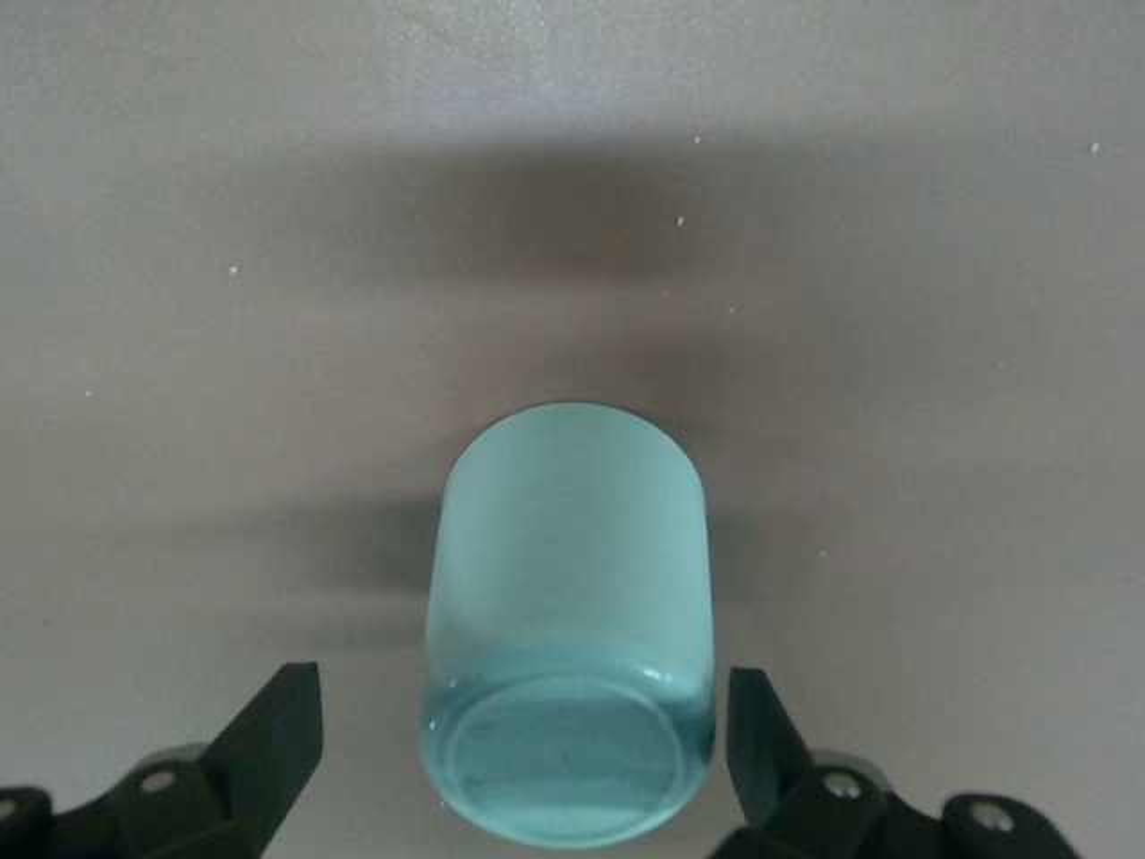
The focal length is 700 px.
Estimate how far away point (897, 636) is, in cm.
21.6
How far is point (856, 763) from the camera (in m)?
0.109
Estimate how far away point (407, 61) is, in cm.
15.2
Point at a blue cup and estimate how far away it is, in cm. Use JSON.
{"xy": [569, 702], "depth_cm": 11.9}
